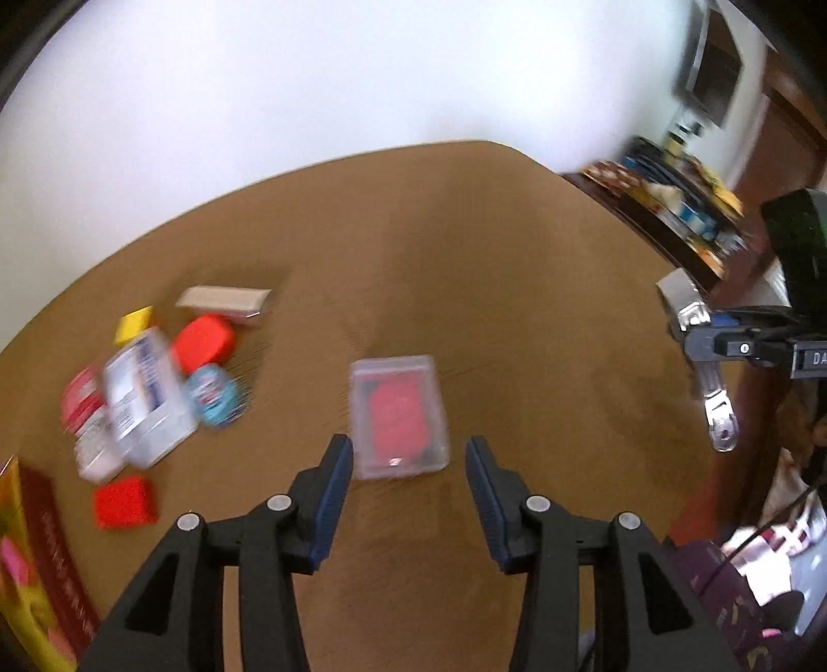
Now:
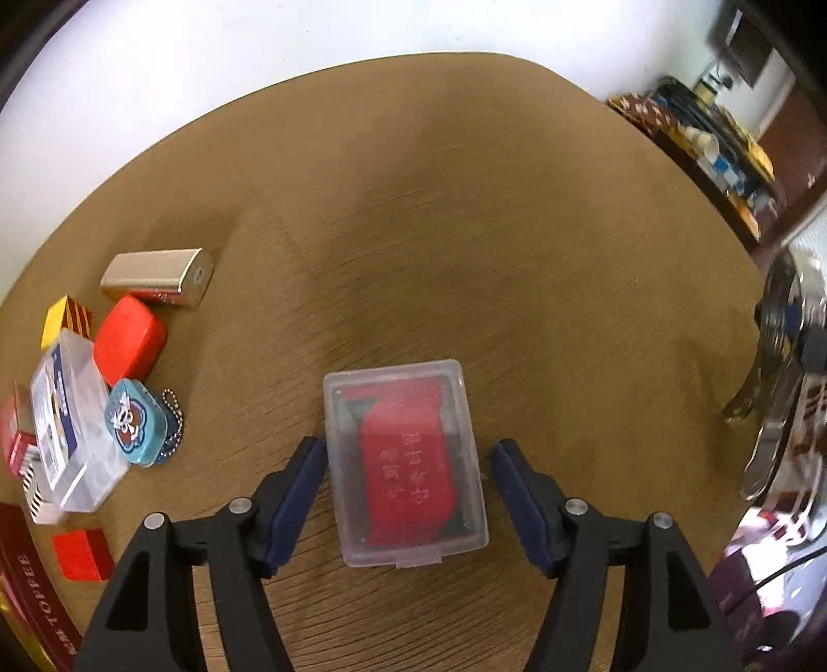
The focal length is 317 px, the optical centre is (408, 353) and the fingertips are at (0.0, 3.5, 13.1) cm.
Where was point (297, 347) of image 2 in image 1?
[333, 355]
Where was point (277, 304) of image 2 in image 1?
[319, 326]
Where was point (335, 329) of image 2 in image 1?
[359, 345]
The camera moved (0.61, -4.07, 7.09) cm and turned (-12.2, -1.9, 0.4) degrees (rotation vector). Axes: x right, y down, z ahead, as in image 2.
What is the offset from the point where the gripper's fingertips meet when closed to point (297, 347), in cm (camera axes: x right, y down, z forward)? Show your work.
Match in image 1: (333, 355)
Lens distortion: small
Without the rotation = (333, 355) rotated by (12.2, 1.9, -0.4) degrees = (342, 287)
Parallax in y = 287 - 347 = -60 px
Pixels from centre = 287 - 353 = -66 px
Depth = (focal length * move down - pixels from centre * move ahead) / parallax = (317 * (-4.07) - (-66) * 7.09) / (-60) = (-1290.19 - (-467.94)) / (-60) = -822.25 / (-60) = 13.7 cm
Right of the camera: about -5.0 cm
Down from the camera: about -0.2 cm
Offset = (right, down, depth) - fingertips = (-5.0, -0.2, 13.7) - (0.0, 3.5, 13.1) = (-5.0, -3.7, 0.6) cm
Between the fingers? no
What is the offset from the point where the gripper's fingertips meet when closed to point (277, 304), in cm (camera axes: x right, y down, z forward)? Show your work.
Match in image 1: (319, 326)
Lens distortion: too large to triangulate
Depth by eye: about 14.3 cm
Right of the camera: about -6.4 cm
Down from the camera: about -2.4 cm
Offset = (right, down, depth) - fingertips = (-6.4, -2.4, 14.3) - (0.0, 3.5, 13.1) = (-6.4, -5.9, 1.2) cm
Between the fingers? no
